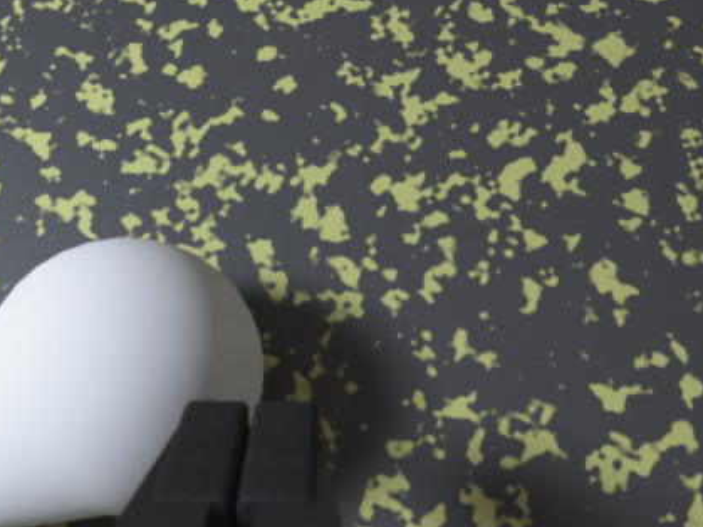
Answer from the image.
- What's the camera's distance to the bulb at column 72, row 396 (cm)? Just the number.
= 10
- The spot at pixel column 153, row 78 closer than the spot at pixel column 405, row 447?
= no
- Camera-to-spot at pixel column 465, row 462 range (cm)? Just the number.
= 15
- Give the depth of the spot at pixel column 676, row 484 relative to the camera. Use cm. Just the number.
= 15
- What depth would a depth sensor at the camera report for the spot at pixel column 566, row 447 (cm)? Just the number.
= 15
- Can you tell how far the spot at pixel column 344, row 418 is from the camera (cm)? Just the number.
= 15
